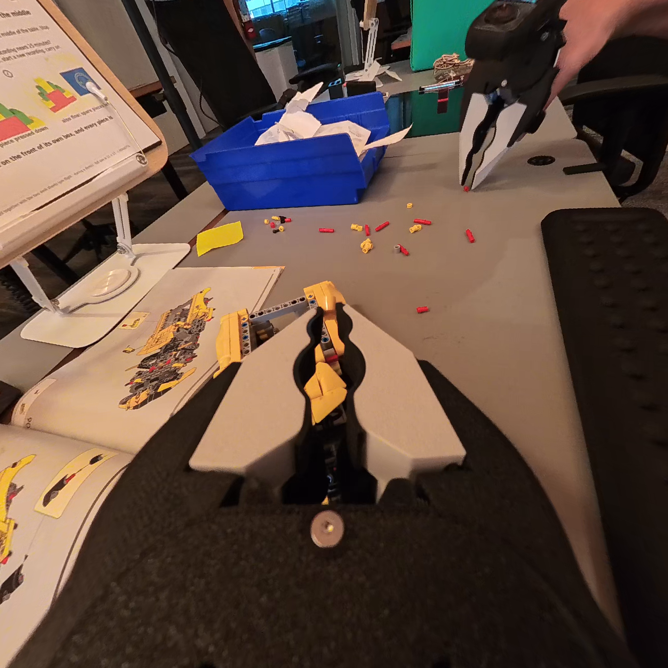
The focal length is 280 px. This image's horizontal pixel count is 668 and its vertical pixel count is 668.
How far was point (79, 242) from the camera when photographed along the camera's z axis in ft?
6.67

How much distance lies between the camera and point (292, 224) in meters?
0.45

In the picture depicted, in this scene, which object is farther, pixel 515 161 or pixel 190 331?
pixel 515 161

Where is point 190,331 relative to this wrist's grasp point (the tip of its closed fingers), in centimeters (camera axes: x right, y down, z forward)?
(-16.6, 1.1, 17.3)

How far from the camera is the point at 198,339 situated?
312 millimetres

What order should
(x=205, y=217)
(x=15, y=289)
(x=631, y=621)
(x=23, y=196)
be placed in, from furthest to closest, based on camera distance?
(x=15, y=289)
(x=205, y=217)
(x=23, y=196)
(x=631, y=621)

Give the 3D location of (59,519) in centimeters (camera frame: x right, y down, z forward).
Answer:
(-17.2, 11.6, 17.5)

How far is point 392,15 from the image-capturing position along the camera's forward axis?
121.04 inches

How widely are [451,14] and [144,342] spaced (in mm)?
1340

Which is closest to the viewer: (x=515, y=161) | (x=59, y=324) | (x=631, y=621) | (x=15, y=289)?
(x=631, y=621)

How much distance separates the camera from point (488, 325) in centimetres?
24.9

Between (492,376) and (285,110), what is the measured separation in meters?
0.62

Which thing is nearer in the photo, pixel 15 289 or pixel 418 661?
pixel 418 661

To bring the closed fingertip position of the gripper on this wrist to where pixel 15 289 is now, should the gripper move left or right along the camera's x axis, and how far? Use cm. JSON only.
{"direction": "left", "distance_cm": 148.7}

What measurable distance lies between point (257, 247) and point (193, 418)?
390mm

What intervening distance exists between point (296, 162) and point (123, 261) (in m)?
0.33

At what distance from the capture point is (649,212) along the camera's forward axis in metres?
0.28

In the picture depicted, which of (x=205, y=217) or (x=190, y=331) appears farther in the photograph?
(x=205, y=217)

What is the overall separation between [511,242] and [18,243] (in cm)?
50.2

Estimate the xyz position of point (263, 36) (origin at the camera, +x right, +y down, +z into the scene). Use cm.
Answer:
(-114.4, -482.8, 455.1)

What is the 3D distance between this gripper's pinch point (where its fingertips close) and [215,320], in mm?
224

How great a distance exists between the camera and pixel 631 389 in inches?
6.84

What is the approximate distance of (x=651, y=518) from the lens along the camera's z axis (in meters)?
0.14

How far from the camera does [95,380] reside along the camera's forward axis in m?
0.28

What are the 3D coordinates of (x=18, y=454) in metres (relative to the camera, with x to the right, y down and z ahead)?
(-0.242, 0.093, 0.215)

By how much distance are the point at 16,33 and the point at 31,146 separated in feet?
0.40

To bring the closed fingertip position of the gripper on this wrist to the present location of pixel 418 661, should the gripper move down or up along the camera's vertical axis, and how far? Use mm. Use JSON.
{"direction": "down", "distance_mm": 58}
